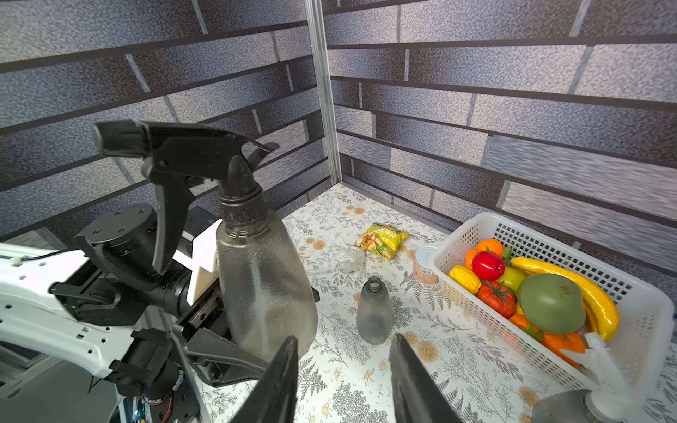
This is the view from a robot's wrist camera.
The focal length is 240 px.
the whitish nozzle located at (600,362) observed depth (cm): 28.4
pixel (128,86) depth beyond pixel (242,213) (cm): 35.3
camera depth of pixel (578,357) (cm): 31.6
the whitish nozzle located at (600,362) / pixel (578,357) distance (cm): 3.4
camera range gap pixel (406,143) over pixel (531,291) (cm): 31.5
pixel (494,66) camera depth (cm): 50.6
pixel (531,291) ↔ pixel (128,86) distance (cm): 90.6
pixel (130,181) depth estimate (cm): 57.6
